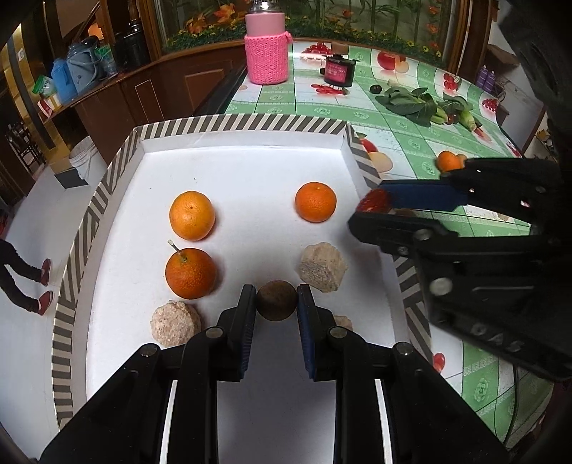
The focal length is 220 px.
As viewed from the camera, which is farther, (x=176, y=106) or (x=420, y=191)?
(x=176, y=106)

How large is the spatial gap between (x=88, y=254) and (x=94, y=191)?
1765 millimetres

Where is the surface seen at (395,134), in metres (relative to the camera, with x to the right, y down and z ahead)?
(0.168, -0.139, 0.250)

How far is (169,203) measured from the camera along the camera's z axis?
0.561ft

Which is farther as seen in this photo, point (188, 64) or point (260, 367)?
point (188, 64)

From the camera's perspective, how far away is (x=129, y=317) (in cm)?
12.0

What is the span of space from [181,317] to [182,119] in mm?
180

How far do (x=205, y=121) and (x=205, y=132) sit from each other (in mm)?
12

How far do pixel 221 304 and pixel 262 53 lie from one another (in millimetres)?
382

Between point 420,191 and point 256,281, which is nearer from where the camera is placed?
point 420,191

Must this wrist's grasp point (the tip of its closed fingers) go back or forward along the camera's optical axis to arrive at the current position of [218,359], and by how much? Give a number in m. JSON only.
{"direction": "back", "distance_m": 0.062}

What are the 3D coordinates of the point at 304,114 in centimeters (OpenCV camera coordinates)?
(4.0, -16.4, 27.0)

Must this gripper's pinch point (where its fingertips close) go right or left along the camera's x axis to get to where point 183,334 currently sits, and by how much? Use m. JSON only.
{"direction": "left", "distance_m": 0.050}

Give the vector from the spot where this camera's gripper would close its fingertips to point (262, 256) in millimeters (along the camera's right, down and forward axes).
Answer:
(-9, -20, 20)

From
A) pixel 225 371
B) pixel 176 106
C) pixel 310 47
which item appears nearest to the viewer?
pixel 225 371

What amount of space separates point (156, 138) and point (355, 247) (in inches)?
8.60

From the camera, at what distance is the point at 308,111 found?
0.275 metres

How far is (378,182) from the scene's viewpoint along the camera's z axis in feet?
0.500

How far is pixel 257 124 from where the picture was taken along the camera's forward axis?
0.195 metres

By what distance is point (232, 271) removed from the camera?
0.472 feet

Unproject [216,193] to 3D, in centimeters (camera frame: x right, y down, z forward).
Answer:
(-4.9, -3.4, 17.9)

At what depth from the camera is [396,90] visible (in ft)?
0.944

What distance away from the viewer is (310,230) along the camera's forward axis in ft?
0.533

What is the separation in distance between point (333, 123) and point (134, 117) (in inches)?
51.30

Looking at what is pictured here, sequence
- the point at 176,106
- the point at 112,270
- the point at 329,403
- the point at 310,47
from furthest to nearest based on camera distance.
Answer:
1. the point at 176,106
2. the point at 310,47
3. the point at 112,270
4. the point at 329,403

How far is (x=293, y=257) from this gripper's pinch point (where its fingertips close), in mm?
30

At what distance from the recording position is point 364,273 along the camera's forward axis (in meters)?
0.145
